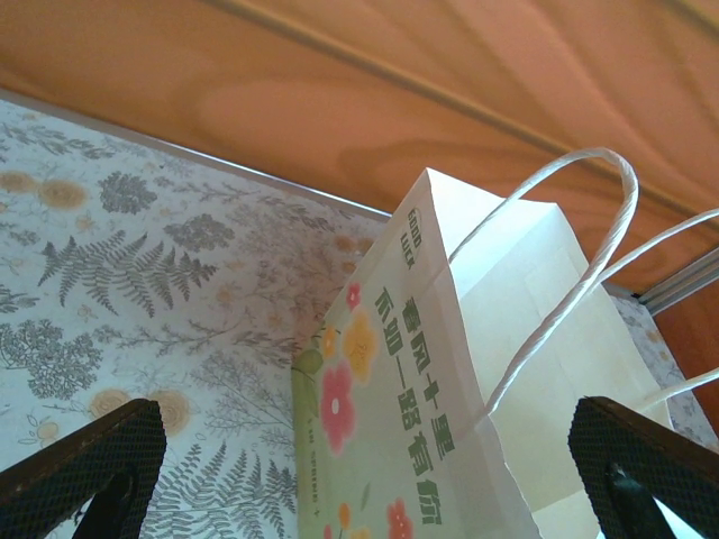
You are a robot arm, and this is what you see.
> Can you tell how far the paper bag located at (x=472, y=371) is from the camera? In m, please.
Around 0.190 m.
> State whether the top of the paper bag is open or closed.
Open
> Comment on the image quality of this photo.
The photo is slightly soft and grainy, but the main items are clearly visible.
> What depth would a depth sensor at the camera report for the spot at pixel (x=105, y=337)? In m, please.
Depth: 0.377 m.
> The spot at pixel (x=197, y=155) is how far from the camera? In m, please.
Estimated at 0.568 m.
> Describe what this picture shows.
A pale paper bag with twisted white handles, printed flowers and dark green Chinese characters stands on a surface with a botanical pattern in front of orange fabric, with two dark gripper fingers at the bottom of the view.
